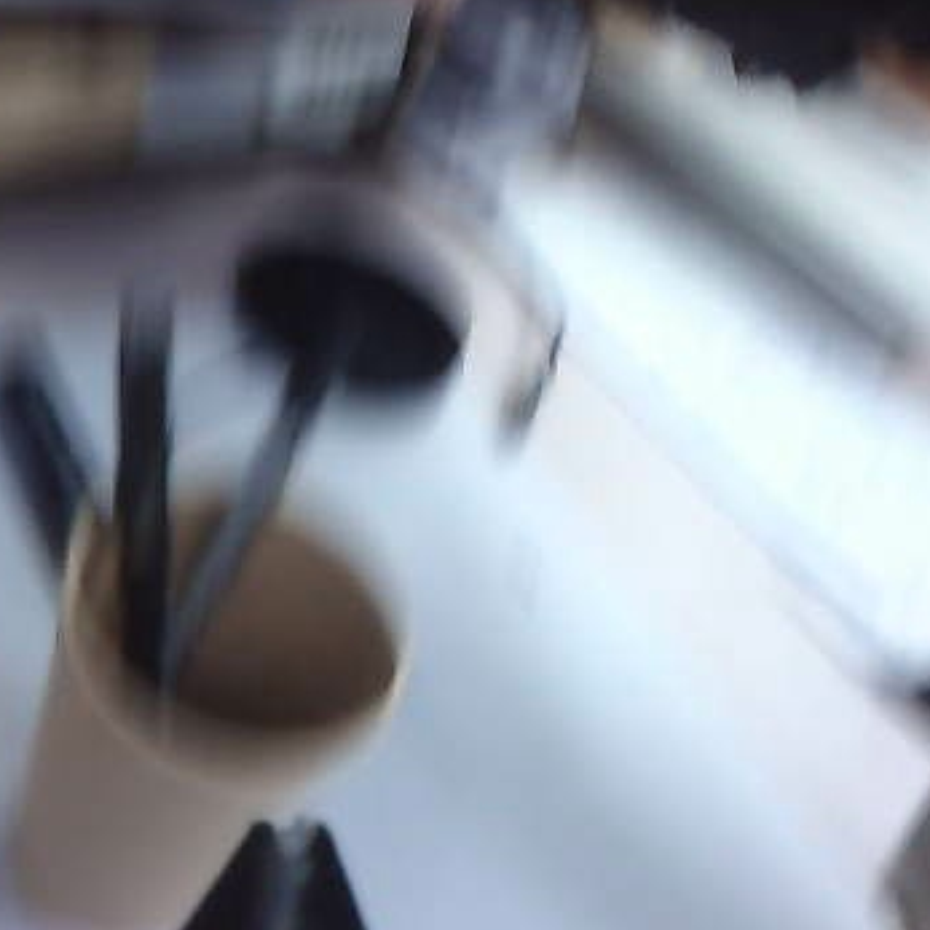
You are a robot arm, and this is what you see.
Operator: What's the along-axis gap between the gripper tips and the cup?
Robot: 4.1 in
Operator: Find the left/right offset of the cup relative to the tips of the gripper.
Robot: 1.7 in to the left
